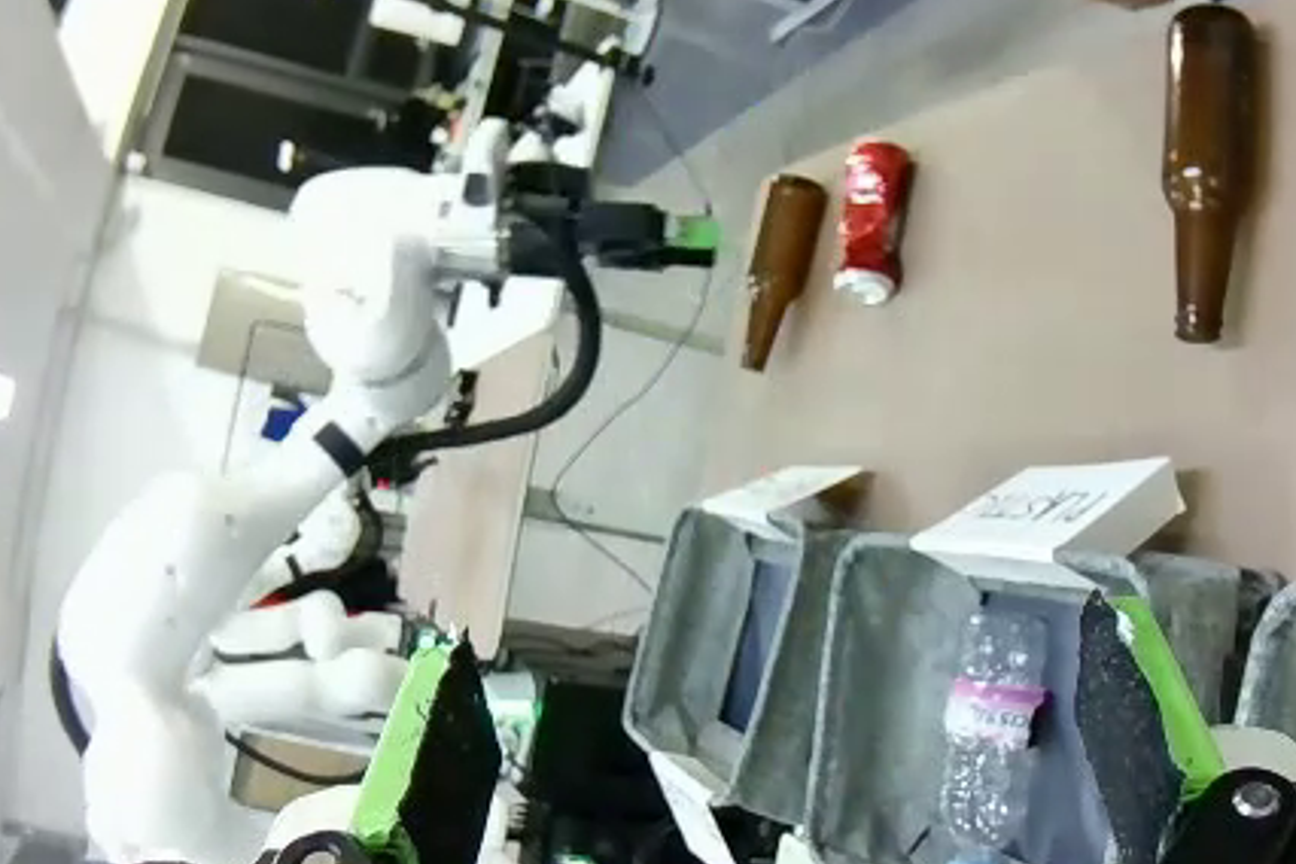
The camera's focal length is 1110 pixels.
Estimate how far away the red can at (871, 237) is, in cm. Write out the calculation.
Physical size ≈ 12.3 cm
Opposite edges: (865, 303), (881, 142)
Size in the image = √((881 - 865)² + (303 - 142)²) = 162 px
Distance from the camera = focal length · physical size / size in the image = 1110 · 12.3 / 162 = 84.3 cm
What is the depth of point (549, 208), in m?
0.808
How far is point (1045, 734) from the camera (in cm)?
59.0
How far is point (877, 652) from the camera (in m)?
0.671
